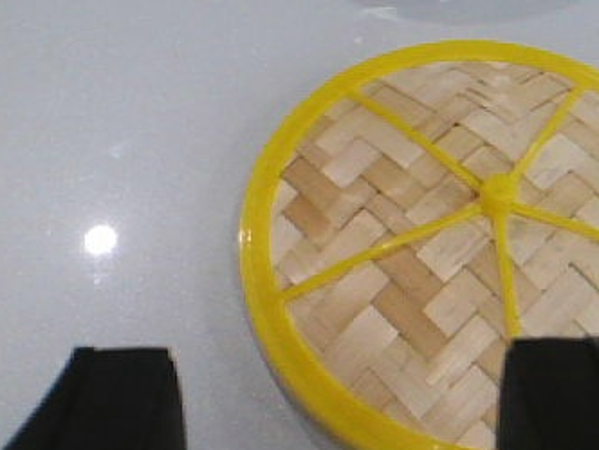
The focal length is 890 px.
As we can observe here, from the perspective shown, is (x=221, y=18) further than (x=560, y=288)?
Yes

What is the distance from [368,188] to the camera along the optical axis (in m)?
0.39

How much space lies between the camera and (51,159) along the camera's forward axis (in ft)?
1.44

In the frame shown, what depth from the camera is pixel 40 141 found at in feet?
1.46

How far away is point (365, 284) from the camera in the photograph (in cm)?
36.6

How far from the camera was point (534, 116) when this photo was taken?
403 millimetres

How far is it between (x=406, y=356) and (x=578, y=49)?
8.33 inches

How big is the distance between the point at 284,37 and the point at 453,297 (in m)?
0.19

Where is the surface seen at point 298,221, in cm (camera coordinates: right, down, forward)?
(0.0, -0.2, 38.9)

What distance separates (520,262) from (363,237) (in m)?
0.07

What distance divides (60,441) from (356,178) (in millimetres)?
304

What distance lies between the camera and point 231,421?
369 mm

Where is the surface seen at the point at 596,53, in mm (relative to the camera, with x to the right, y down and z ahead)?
(157, -91, 464)

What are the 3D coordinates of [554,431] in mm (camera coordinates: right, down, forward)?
(27, 22, 96)

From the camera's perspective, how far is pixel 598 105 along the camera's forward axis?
0.41m

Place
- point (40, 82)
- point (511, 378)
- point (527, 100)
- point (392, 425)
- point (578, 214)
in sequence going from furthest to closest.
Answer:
point (40, 82), point (527, 100), point (578, 214), point (392, 425), point (511, 378)

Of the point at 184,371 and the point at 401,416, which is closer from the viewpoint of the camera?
the point at 401,416

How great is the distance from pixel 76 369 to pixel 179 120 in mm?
349

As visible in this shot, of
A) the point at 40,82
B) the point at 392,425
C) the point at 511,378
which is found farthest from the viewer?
the point at 40,82

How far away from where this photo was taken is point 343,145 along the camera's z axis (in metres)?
0.41

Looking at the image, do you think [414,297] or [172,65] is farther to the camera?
[172,65]

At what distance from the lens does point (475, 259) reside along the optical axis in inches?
14.23

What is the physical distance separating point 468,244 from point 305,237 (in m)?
0.07
